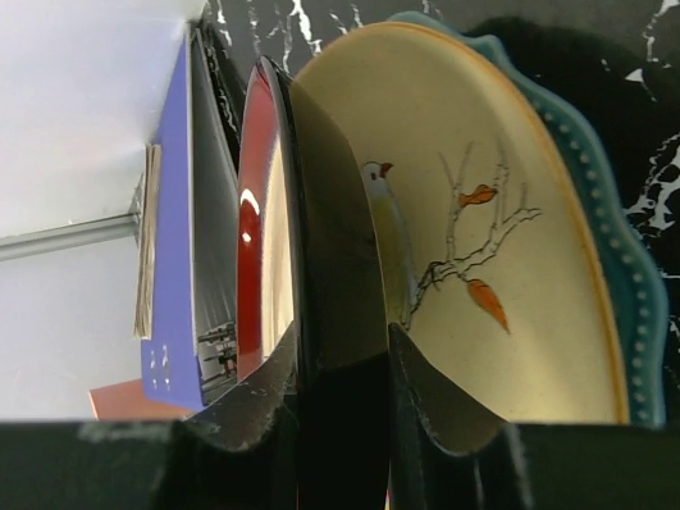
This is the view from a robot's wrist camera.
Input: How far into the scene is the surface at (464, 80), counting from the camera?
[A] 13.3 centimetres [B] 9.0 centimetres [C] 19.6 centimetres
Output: A
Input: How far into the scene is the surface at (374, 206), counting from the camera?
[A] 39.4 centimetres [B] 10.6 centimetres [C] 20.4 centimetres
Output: C
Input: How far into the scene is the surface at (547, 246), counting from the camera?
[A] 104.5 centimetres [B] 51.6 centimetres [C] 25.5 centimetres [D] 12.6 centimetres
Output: D
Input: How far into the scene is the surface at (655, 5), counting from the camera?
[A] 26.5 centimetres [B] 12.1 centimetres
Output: B
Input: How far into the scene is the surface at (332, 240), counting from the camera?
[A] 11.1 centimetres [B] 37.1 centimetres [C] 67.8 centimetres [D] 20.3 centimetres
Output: A
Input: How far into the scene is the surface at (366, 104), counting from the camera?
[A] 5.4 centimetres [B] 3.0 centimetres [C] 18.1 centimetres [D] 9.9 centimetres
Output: C
